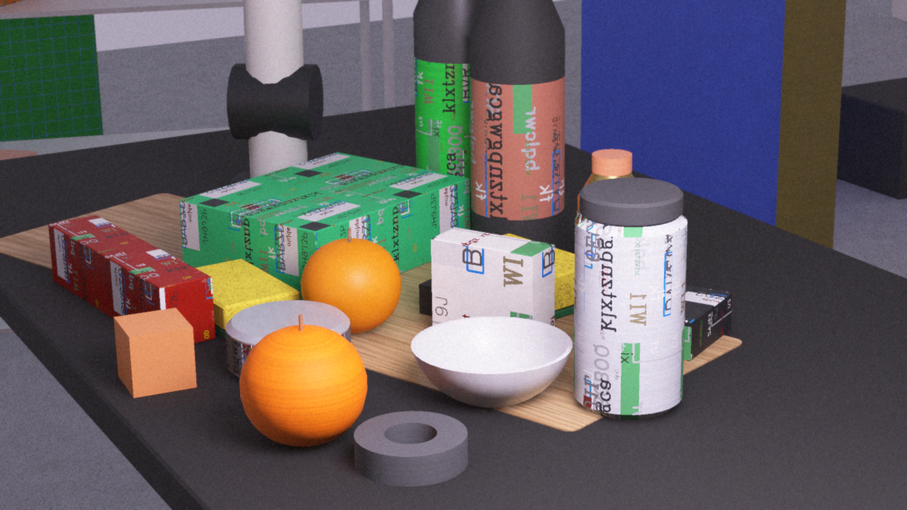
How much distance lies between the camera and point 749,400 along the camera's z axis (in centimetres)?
114.7

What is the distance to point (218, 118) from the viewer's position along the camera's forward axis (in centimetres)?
488.7

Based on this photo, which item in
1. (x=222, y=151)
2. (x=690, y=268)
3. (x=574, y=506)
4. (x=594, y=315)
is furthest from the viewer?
(x=222, y=151)

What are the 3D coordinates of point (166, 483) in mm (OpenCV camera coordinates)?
(-175, 139, 1069)

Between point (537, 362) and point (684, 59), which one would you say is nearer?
point (537, 362)

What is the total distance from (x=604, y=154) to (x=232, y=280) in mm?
295

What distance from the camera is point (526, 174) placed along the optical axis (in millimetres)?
1392

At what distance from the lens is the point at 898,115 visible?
3.975m

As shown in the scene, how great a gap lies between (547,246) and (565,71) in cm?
423.8

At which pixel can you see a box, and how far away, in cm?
[322, 214], 135.6 cm

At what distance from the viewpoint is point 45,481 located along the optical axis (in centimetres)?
265.2

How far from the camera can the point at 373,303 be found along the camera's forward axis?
1.244m

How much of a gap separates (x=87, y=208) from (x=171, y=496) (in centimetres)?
58.7

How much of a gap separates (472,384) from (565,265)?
8.78 inches

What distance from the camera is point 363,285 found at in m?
1.239

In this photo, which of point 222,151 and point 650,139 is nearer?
point 222,151

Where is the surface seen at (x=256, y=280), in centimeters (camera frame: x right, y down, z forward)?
(-14.7, 1.9, 131.1)

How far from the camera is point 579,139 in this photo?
15.114 ft
